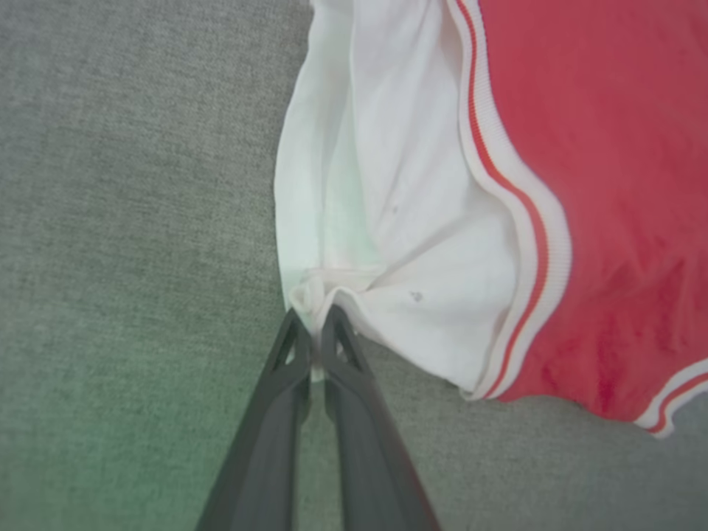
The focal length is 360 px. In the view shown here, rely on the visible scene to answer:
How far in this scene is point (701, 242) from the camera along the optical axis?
0.158 m

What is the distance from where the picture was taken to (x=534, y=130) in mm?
133

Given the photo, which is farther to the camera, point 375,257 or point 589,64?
point 589,64

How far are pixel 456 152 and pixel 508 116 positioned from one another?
2.7 cm

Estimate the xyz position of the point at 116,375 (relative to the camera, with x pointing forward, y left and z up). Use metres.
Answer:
(0.088, 0.061, -0.029)

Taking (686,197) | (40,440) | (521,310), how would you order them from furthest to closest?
(686,197)
(521,310)
(40,440)

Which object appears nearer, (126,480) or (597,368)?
(126,480)

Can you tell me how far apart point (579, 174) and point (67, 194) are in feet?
0.549

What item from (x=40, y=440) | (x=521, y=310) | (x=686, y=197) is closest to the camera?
(x=40, y=440)

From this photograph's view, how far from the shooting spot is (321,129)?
0.103 meters

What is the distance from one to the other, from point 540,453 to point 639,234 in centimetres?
9.1

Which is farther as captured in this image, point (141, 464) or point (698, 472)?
point (698, 472)

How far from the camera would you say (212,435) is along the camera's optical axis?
0.095 m

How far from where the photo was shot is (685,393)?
0.152 m

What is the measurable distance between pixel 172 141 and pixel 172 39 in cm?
3.2

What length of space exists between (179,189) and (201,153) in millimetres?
12

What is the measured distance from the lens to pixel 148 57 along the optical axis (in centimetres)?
9.6

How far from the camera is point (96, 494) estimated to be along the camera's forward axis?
0.085 meters

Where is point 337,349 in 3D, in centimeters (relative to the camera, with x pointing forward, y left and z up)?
(8.1, 0.4, -1.9)

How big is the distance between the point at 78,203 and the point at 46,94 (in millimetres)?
32

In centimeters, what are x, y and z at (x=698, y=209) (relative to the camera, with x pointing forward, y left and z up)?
(16.2, -14.9, 2.4)

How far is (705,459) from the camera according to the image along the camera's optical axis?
16.4 centimetres

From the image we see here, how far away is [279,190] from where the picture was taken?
10.2 centimetres
